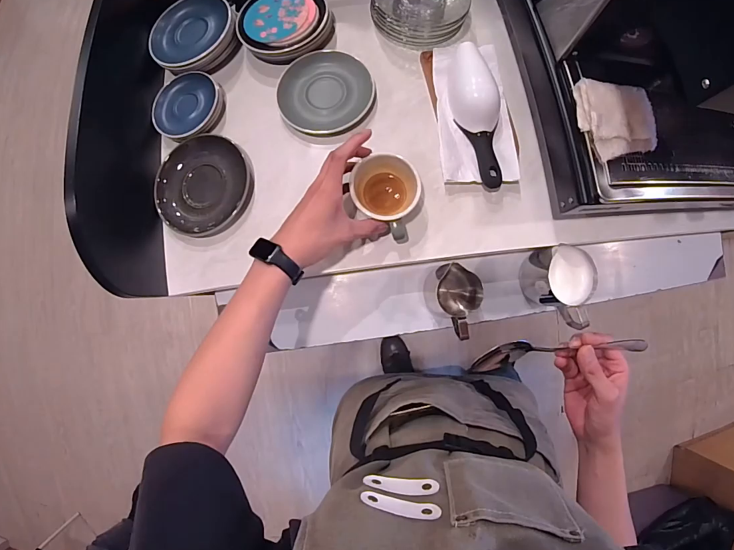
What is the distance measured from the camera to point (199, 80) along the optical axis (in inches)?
21.29

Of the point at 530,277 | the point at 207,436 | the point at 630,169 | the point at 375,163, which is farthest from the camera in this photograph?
the point at 530,277

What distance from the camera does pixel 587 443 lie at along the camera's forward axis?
397 millimetres

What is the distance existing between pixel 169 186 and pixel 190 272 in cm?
13.3

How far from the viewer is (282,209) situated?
1.876 feet

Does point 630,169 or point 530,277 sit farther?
point 530,277

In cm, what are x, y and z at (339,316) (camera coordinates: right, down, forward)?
(-4.2, 6.4, 63.3)

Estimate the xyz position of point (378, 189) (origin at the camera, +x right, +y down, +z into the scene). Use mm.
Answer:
(15, -115, 543)

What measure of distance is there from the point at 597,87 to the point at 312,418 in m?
1.384

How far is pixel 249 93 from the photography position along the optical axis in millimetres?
575

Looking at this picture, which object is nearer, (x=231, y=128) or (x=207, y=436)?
(x=207, y=436)

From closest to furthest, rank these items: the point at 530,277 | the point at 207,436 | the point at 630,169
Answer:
1. the point at 207,436
2. the point at 630,169
3. the point at 530,277

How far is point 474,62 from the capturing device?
50.8 centimetres

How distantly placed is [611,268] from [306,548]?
64.7 cm

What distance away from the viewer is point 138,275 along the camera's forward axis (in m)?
0.547

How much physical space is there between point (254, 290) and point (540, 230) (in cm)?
40.0

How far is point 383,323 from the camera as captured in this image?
627 millimetres

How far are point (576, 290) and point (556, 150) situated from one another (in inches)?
8.02

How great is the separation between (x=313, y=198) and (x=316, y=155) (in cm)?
14.6

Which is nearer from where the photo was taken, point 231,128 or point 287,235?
point 287,235

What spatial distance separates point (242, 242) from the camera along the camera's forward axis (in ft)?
1.869

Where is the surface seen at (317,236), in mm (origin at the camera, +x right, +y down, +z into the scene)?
(-56, -43, 457)

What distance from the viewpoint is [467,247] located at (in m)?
0.555
